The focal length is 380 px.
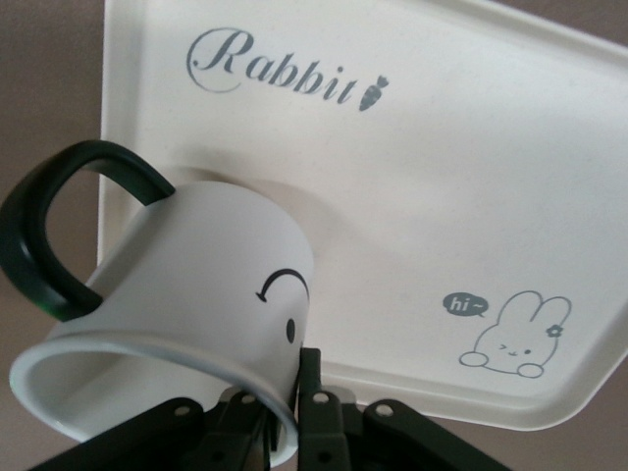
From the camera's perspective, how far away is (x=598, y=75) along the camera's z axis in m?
0.170

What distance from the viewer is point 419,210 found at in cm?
19.6

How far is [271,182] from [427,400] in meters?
0.178

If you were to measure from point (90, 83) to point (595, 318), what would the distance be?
0.300 metres

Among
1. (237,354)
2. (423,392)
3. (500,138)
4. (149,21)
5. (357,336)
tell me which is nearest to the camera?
(237,354)

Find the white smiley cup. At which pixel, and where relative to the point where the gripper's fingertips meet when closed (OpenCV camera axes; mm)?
(196, 294), offset (-25, -46, -54)

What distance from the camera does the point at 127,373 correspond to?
15.4 cm

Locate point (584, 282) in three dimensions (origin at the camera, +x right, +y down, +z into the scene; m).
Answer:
(0.154, 0.024, 0.217)

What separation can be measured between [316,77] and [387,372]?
18.0 centimetres

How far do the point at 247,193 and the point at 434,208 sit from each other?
9.6cm

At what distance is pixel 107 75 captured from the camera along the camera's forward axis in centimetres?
16.0

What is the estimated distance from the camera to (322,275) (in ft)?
0.694

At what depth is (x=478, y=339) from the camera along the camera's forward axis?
0.233 meters

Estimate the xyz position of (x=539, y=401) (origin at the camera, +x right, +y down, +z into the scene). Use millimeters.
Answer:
(151, 111, 257)

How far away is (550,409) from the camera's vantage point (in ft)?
0.842

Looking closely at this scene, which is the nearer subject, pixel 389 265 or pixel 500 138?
pixel 500 138

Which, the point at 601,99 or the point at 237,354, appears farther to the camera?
the point at 601,99

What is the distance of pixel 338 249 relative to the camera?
0.205 m

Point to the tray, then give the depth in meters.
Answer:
(471, 178), 0.189 meters
